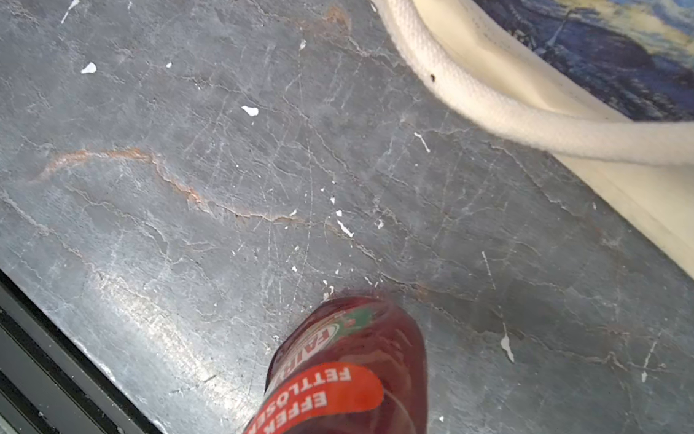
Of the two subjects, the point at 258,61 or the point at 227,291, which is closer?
the point at 227,291

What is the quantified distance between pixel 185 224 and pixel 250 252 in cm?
4.8

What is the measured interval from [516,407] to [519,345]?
0.036 metres

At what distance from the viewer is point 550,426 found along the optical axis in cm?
25.5

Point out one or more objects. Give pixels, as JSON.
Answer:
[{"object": "red Fairy bottle", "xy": [341, 406]}]

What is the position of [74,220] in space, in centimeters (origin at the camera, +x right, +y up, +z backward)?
(-18.6, -0.3, -27.2)

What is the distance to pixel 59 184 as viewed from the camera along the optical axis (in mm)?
275

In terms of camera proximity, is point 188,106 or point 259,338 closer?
point 259,338

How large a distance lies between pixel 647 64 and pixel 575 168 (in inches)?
3.67

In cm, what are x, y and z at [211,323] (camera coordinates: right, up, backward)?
(-9.0, -6.6, -26.2)

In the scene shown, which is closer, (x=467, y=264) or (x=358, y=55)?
(x=467, y=264)

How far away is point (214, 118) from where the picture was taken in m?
0.283

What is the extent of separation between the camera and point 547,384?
0.259 metres

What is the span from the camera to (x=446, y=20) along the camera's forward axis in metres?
0.284

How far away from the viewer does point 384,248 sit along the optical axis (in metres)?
0.271

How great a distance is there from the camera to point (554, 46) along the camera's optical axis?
0.217 m

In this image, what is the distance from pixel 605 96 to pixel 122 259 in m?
0.297

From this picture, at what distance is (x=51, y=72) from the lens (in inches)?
11.30
